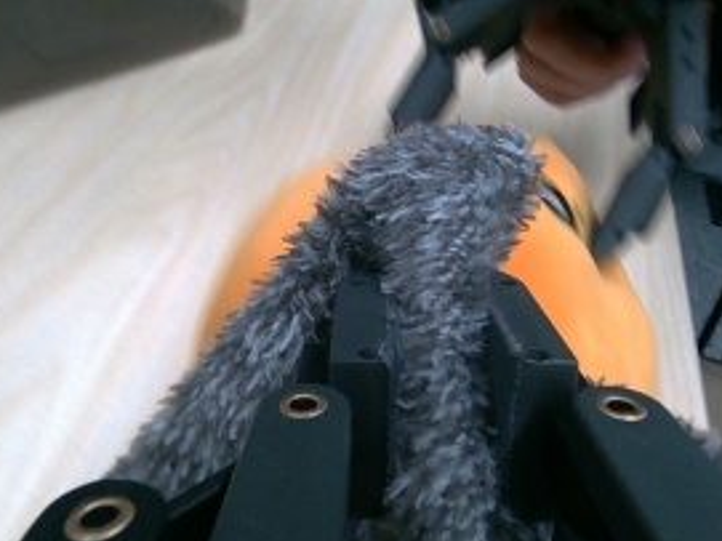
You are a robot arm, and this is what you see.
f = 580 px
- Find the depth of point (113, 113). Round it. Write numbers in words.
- thirty centimetres
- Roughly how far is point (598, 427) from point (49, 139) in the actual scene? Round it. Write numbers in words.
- twenty-nine centimetres
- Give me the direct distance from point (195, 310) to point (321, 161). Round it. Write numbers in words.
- eleven centimetres
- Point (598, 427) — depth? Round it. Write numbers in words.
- seven centimetres
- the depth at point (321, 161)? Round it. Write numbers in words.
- twenty-nine centimetres
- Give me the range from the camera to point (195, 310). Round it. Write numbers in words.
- twenty-three centimetres
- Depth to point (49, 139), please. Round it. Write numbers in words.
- twenty-eight centimetres
